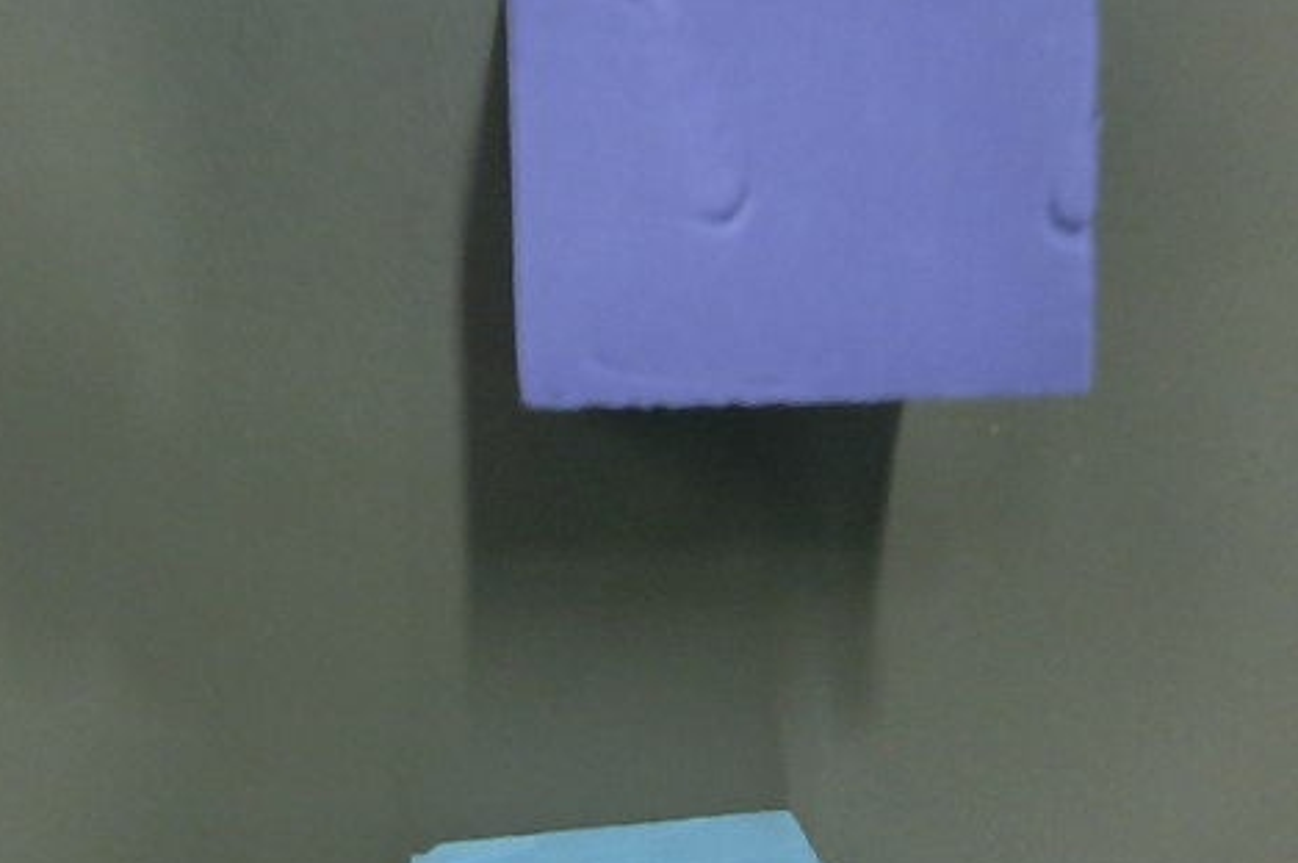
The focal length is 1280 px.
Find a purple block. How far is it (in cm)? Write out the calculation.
Position in the image: (803, 20)
Endpoints: (514, 105), (1095, 102)
Apparent span = √((1095 - 514)² + (105 - 102)²) = 581 px
True span ≈ 5.7 cm
Depth = focal length × true span / apparent span = 1280 × 5.7 / 581 = 12.6 cm
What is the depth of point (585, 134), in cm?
12.1
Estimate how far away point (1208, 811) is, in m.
0.196
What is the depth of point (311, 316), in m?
0.181
